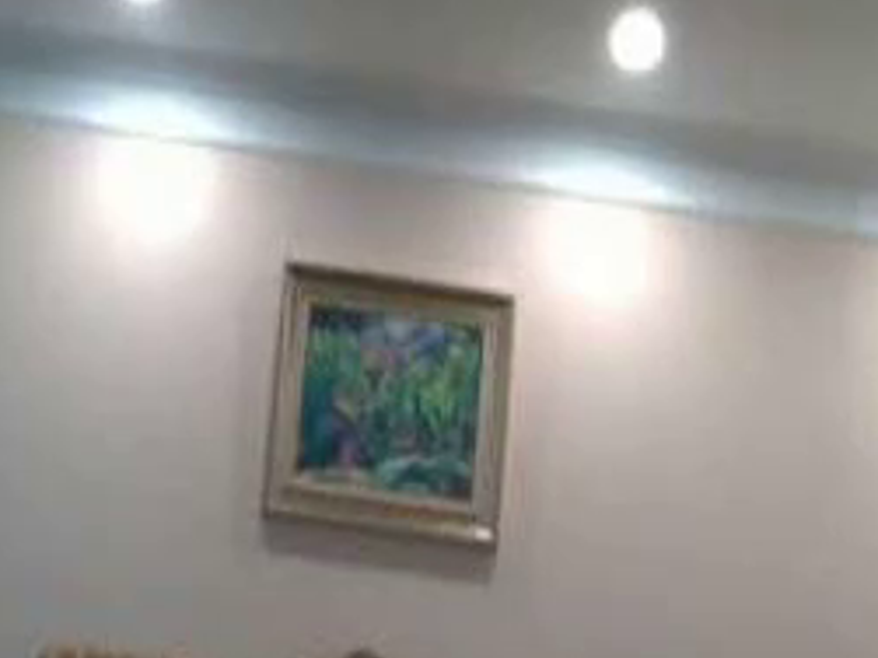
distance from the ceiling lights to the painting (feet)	4
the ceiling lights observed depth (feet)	11
